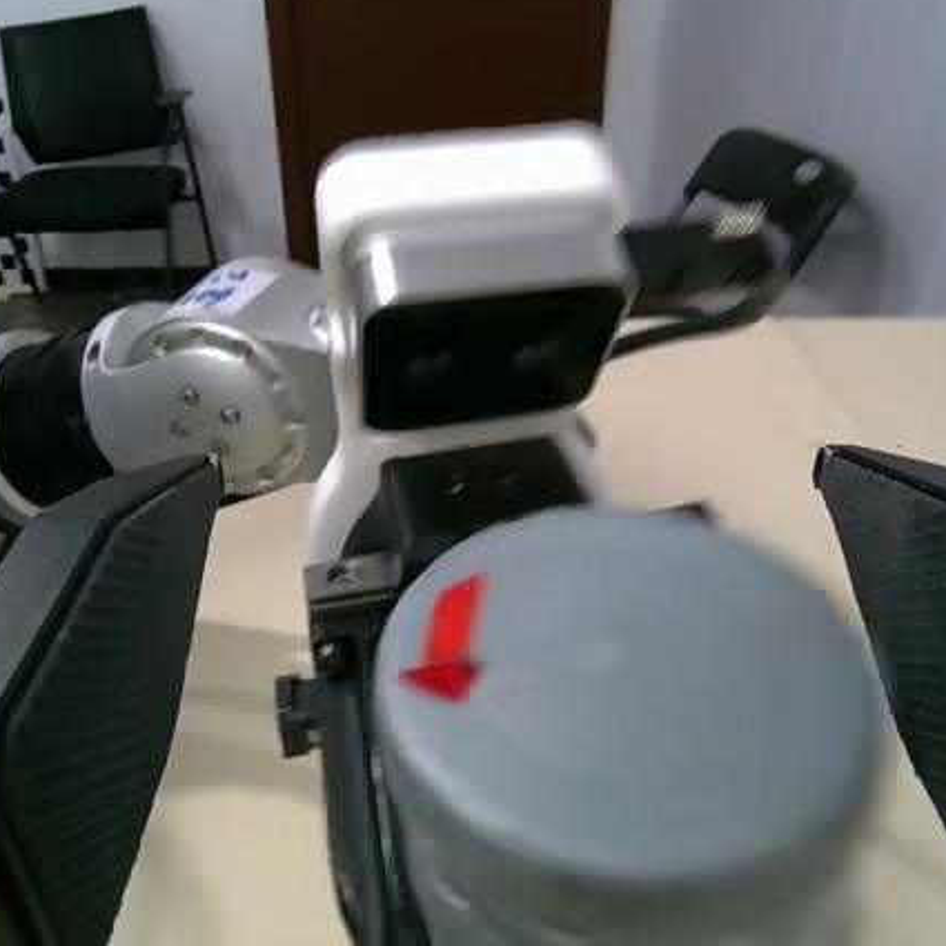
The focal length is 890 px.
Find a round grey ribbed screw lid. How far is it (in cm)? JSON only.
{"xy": [639, 757], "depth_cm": 7.0}
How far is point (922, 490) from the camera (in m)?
0.082
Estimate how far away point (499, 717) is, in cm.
7.3
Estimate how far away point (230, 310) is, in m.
0.240
